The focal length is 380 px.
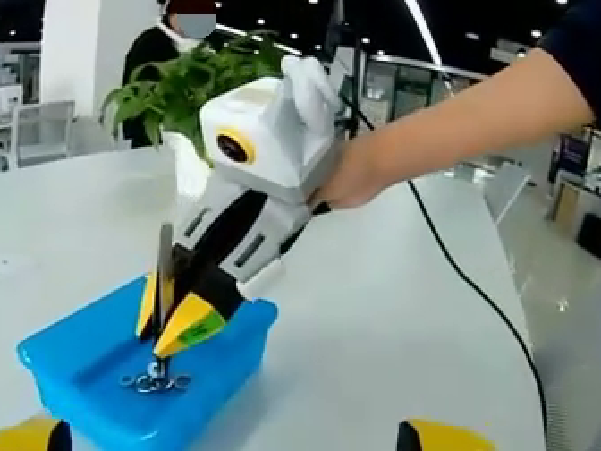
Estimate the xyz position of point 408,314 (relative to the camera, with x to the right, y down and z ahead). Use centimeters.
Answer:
(13.0, 10.0, 42.3)

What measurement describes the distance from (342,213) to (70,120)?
2285 millimetres

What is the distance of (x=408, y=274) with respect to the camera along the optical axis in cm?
53.2

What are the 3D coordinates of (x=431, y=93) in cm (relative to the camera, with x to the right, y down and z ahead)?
(204.6, -198.4, 526.2)

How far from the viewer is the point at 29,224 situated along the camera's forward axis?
1.606ft

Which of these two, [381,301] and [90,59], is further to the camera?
[90,59]

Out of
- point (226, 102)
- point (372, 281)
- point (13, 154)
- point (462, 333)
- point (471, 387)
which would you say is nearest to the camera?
point (226, 102)

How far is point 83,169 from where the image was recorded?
2.941 feet

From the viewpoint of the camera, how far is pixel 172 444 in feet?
0.61

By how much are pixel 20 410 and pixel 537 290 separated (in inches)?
131.88

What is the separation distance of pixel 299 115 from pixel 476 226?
2.630 feet

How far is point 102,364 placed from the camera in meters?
0.25

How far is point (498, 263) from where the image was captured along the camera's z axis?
64.0 cm

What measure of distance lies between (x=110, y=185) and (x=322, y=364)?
2.192 ft

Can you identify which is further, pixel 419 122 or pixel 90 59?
pixel 90 59

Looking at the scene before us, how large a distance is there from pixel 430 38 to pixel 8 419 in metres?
5.81

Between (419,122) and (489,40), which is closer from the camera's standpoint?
(419,122)

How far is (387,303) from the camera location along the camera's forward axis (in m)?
0.44

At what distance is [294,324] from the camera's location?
369 millimetres

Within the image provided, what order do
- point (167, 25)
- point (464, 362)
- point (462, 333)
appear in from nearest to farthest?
point (464, 362), point (462, 333), point (167, 25)

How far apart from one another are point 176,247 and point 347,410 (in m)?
0.18

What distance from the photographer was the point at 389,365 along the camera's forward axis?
0.33m

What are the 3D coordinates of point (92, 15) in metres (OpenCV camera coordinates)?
(-1.636, -1.831, 2.462)
